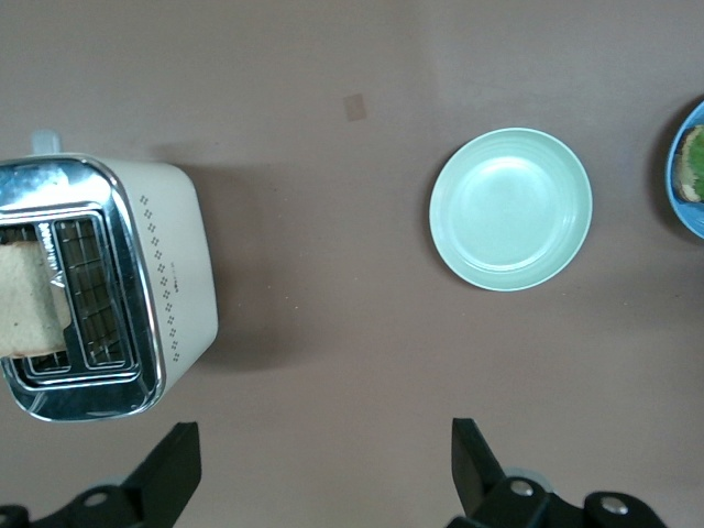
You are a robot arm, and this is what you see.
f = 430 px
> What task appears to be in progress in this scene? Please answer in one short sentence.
Bread appears to be in the process of being toasted and served.
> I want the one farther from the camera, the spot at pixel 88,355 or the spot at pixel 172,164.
The spot at pixel 172,164
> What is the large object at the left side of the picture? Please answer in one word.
Toaster
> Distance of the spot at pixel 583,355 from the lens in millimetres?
Around 581 millimeters
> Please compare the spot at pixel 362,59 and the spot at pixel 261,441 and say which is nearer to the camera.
The spot at pixel 362,59
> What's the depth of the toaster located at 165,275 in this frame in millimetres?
Around 418 millimeters
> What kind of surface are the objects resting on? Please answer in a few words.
A plain, greyish-beige flat surface
